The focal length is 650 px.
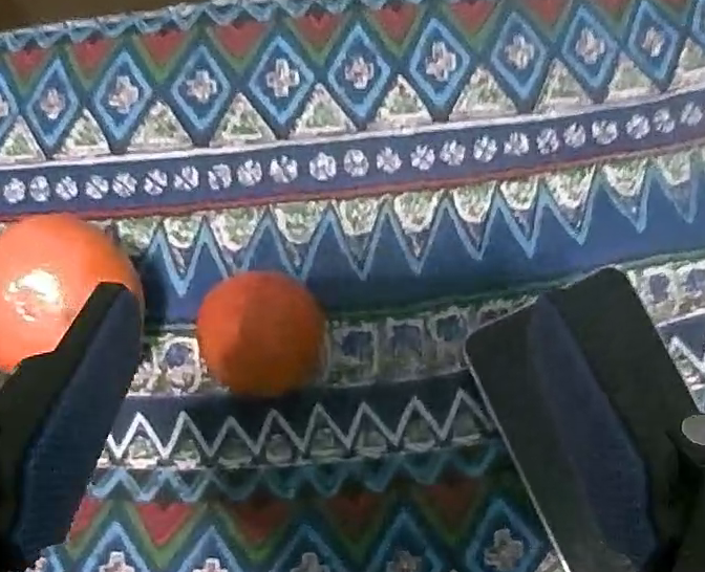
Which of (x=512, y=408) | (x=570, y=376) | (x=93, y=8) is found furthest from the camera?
(x=93, y=8)

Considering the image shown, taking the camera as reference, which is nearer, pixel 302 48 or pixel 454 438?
pixel 454 438

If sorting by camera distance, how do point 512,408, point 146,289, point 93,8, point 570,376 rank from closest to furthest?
point 570,376 < point 512,408 < point 146,289 < point 93,8

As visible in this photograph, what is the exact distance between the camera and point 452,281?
0.26 meters

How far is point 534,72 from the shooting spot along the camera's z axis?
0.27m

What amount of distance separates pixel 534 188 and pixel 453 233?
0.04 m

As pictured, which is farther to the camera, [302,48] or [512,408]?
[302,48]

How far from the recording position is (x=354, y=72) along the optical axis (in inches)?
10.76

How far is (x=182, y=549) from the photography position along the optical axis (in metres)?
0.23

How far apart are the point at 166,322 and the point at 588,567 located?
0.625 feet

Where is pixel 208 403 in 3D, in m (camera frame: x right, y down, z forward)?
(-0.056, 0.048, 0.250)

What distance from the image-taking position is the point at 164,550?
0.753ft

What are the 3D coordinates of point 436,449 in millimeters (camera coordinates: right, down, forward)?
(32, 64, 241)

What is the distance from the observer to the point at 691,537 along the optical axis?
0.206 feet

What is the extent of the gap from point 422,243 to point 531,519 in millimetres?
121

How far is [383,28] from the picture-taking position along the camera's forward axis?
273 mm

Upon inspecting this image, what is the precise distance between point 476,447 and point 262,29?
20.2 centimetres

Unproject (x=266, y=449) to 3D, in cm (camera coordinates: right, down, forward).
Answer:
(-3.2, 6.4, 24.4)

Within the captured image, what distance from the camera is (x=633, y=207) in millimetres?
260

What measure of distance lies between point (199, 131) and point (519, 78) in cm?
14.5

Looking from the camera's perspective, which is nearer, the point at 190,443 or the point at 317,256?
the point at 190,443

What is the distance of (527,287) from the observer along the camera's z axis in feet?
0.85
